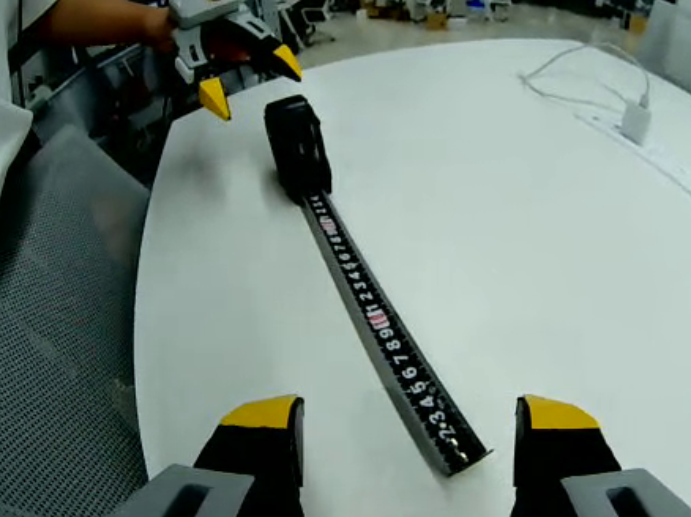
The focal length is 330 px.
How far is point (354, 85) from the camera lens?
46.9cm

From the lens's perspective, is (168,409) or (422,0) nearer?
(168,409)

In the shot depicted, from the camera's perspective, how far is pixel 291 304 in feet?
0.752

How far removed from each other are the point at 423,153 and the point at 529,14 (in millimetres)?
4958

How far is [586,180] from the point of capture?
0.263 meters

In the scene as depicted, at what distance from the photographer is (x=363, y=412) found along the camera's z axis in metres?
0.174

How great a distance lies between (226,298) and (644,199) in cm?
39.9

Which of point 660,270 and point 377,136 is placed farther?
point 377,136

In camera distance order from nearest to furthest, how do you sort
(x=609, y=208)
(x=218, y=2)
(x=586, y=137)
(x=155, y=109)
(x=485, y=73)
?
(x=609, y=208)
(x=218, y=2)
(x=586, y=137)
(x=485, y=73)
(x=155, y=109)

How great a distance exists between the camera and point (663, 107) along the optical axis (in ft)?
1.189

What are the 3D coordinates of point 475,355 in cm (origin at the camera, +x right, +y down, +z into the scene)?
(7.5, 6.0, 18.3)

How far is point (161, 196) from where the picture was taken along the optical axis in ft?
1.201

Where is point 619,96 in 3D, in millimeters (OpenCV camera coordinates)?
(472, -285, 388)

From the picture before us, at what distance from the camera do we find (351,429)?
0.555 ft

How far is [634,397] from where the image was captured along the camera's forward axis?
13.5 centimetres

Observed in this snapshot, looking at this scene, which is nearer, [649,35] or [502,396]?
[502,396]

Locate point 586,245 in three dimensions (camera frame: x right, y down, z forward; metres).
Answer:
(0.190, -0.008, 0.216)

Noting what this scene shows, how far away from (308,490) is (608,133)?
19.46 inches

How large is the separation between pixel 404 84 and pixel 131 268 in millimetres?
445

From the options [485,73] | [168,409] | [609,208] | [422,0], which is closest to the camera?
[168,409]

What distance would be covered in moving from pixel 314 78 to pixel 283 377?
520 mm

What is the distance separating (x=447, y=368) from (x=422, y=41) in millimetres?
3449

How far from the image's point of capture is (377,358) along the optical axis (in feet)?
0.636
